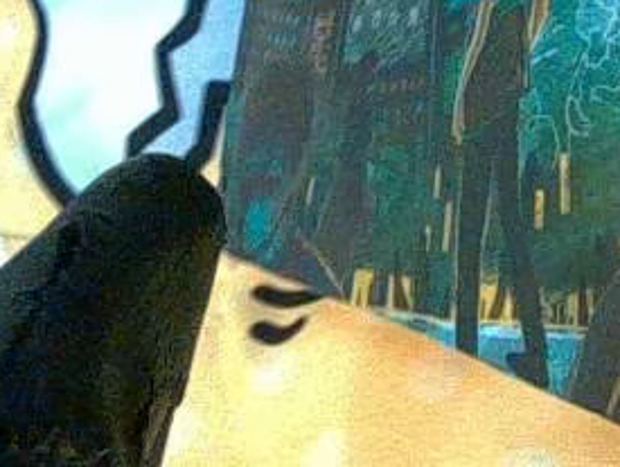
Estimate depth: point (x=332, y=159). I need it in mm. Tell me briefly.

Seen from the camera, point (x=332, y=159) lies at a depth of 161 millimeters.

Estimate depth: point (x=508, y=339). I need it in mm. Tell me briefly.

Seen from the camera, point (x=508, y=339) lies at a depth of 119 millimeters.

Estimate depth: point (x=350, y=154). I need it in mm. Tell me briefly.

Seen from the camera, point (x=350, y=154) lies at a depth of 156 millimeters.

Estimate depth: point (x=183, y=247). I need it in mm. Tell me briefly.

Seen from the camera, point (x=183, y=247) lies at a depth of 92 millimeters.

